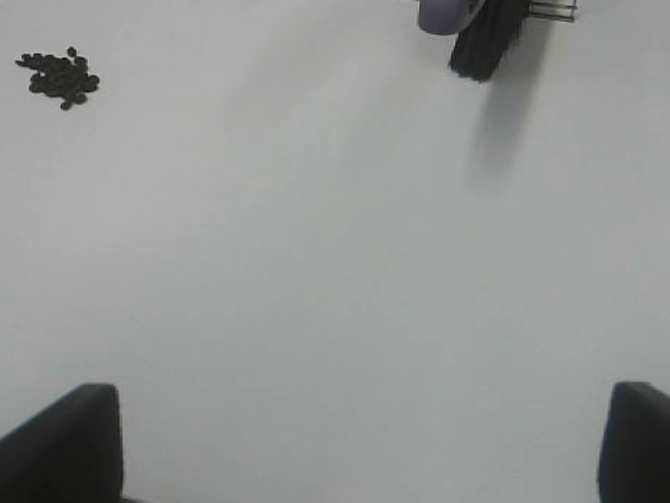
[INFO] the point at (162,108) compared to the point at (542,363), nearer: The point at (542,363).
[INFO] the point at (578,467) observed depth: 34.4 cm.
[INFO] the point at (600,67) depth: 53.1 cm.
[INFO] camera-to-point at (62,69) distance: 53.4 cm.
